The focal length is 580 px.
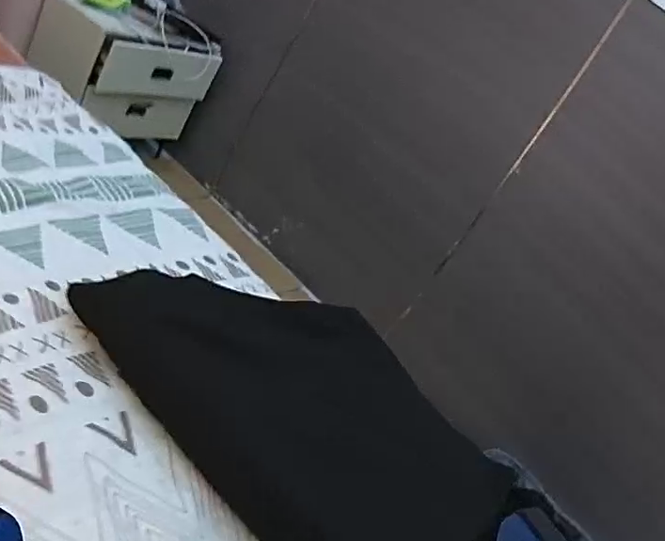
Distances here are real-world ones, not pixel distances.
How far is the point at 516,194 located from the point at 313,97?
1.978 ft

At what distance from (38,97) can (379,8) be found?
0.949 m

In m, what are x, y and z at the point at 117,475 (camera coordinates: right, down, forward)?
(-0.160, 0.152, 0.392)

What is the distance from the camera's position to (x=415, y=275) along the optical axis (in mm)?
1439

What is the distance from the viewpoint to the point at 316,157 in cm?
154.9

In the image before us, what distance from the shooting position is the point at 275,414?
1.551ft

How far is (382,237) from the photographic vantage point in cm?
147.0

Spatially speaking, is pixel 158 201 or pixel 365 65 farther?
pixel 365 65

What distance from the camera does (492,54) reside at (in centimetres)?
128.7

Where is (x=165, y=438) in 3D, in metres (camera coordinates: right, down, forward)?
(-0.136, 0.137, 0.446)

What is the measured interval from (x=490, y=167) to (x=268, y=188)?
633mm

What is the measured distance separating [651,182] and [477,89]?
1.500 feet

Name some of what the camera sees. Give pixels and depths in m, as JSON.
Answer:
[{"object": "nightstand", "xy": [139, 67], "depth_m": 1.455}]

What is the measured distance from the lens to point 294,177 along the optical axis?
1.585 meters

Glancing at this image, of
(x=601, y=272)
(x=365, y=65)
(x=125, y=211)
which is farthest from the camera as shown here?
(x=365, y=65)

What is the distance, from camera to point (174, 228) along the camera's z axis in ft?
2.351

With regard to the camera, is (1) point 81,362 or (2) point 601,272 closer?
(1) point 81,362

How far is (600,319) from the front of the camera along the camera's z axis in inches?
48.43
